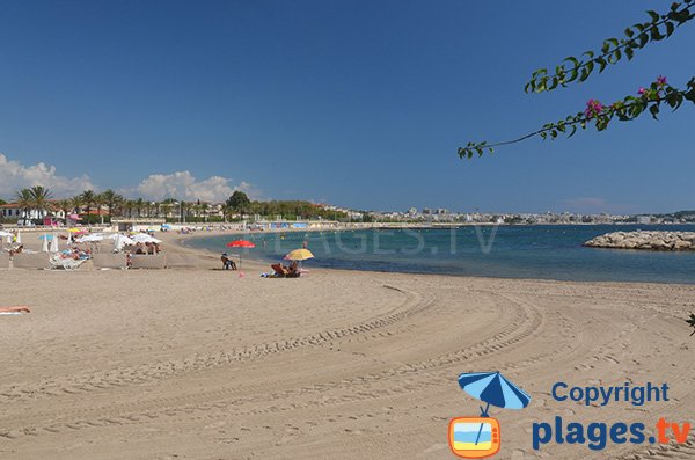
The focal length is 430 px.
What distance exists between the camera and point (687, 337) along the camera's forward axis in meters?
8.60

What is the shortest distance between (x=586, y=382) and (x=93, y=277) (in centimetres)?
1865

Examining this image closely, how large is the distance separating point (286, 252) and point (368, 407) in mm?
41833

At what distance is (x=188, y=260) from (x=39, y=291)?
30.8ft

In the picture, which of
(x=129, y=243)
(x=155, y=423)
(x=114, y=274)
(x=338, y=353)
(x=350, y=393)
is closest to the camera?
(x=155, y=423)

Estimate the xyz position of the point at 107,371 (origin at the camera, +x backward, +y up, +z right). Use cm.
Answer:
(-662, -217, -369)

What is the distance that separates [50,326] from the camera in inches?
376

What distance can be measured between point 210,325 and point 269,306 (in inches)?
93.4

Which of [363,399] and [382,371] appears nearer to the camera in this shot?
[363,399]

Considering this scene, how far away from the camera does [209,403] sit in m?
5.46

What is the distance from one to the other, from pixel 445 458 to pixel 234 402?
2718 mm

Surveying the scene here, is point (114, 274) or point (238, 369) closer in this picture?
point (238, 369)

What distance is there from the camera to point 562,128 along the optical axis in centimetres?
209

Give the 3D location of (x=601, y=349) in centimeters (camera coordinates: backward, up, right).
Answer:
(-789, -218, 465)

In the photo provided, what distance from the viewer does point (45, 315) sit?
1066 centimetres

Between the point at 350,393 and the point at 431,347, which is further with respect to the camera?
the point at 431,347

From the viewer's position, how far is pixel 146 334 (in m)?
8.93

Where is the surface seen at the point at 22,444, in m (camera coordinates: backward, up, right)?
(-4.43, -2.20, -3.33)

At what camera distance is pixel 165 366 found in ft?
22.6

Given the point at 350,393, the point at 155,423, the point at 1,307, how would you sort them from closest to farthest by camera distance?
1. the point at 155,423
2. the point at 350,393
3. the point at 1,307

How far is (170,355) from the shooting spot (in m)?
7.52

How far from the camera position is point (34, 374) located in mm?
6445

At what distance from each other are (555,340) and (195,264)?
1959 cm
